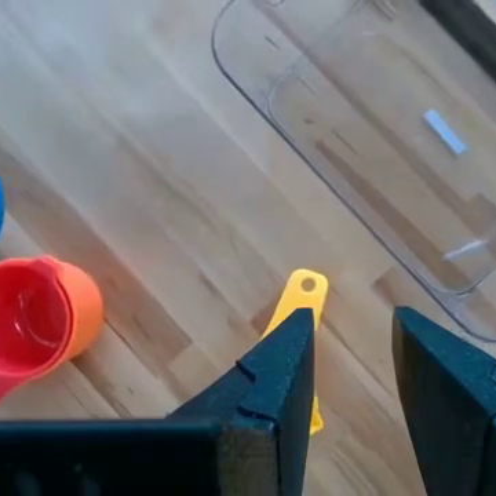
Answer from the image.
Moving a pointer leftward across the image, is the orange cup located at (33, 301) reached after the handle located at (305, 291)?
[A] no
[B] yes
B
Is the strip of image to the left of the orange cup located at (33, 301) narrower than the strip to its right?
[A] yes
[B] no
A
